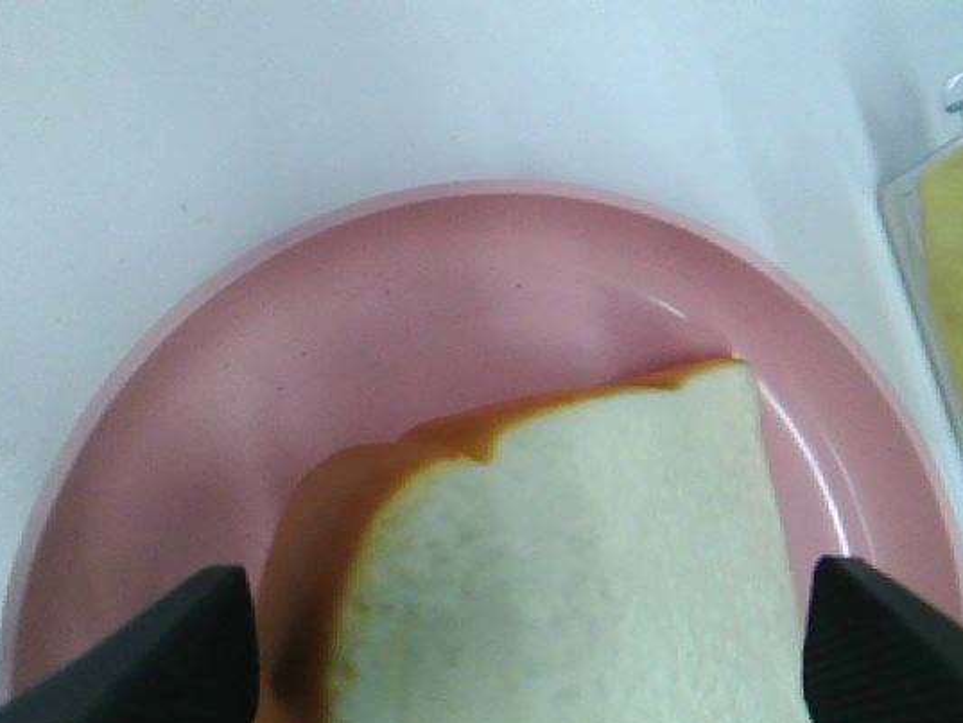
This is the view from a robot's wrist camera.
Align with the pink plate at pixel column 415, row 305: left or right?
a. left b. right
a. left
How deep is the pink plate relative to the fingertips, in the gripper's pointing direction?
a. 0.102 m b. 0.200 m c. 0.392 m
a. 0.102 m
